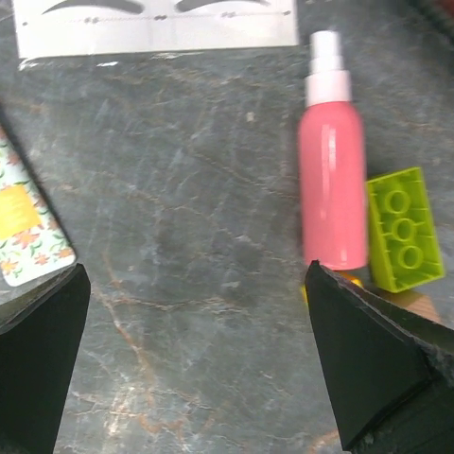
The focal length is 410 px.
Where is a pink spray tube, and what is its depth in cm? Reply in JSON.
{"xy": [329, 131], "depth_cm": 20.9}
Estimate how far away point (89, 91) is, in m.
0.220
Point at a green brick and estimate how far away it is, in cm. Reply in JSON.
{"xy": [405, 248], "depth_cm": 22.5}
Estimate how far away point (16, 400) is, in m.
0.091
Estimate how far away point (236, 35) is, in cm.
22.7
